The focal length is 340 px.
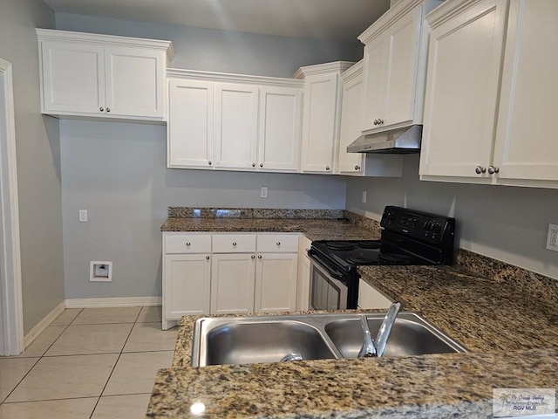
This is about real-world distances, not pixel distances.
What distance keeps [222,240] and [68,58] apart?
78.2 inches

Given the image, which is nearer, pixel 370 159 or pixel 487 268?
pixel 487 268

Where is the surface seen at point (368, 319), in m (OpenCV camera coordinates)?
(0.32, 0.39, 1.22)

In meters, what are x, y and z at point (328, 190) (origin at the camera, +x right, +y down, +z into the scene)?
(0.54, -0.21, 3.75)

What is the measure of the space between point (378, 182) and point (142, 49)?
7.78ft

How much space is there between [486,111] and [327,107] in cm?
187

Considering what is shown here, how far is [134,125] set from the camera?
3316 millimetres

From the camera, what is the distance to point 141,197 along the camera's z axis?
341 centimetres

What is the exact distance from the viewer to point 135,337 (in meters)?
2.86

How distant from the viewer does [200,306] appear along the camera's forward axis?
3033 millimetres

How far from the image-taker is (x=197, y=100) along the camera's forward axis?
3111 mm

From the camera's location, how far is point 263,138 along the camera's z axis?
3277mm

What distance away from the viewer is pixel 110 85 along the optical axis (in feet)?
9.54

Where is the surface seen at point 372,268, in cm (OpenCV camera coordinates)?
(52, 33, 189)

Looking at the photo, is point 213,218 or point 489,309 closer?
point 489,309

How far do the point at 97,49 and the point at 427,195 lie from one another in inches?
114

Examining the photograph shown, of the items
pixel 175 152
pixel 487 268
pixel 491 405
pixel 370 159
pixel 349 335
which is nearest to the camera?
pixel 491 405

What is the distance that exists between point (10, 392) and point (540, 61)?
10.4 feet

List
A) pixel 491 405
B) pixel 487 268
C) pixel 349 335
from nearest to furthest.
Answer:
pixel 491 405 < pixel 349 335 < pixel 487 268

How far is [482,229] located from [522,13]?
41.1 inches

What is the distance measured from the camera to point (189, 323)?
1.13 m

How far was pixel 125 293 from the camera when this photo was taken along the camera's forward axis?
11.4 ft

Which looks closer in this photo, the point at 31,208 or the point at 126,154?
the point at 31,208
